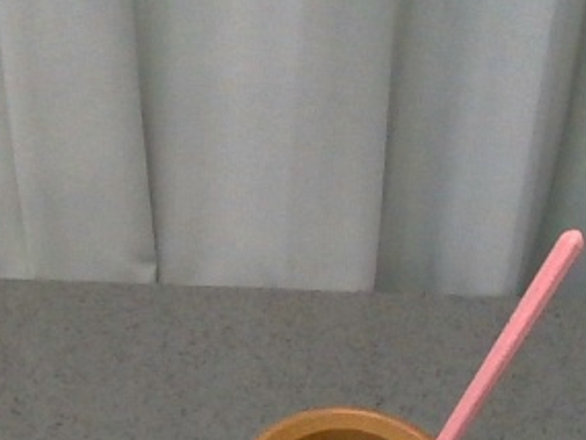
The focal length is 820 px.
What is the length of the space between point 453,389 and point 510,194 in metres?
0.158

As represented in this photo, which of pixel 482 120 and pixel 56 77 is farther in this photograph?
pixel 482 120

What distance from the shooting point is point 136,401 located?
0.509 meters

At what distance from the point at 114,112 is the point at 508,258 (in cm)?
31.3

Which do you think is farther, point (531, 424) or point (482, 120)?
point (482, 120)

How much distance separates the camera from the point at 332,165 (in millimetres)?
585

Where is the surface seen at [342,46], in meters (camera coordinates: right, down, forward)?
(0.031, -0.113, 0.543)

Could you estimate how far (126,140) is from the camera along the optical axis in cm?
57.2

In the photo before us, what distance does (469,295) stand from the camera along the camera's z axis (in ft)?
2.144

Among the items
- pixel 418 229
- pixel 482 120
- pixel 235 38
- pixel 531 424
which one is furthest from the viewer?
pixel 418 229

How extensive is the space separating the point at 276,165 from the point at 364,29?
0.112 metres

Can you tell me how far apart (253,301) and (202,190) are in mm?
91

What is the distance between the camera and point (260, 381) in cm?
53.3

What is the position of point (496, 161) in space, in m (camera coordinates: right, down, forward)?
(0.145, -0.042, 0.600)

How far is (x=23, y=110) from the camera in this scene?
54.7 cm

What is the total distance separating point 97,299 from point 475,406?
14.81 inches

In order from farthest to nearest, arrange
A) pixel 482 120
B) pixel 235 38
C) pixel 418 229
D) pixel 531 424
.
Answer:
pixel 418 229 → pixel 482 120 → pixel 235 38 → pixel 531 424

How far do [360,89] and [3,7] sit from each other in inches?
9.41

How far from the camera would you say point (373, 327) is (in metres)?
0.589

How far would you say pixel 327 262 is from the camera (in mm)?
625

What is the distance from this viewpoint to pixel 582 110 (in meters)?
0.632

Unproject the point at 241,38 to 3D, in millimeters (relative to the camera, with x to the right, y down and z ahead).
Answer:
(-35, -121, 549)
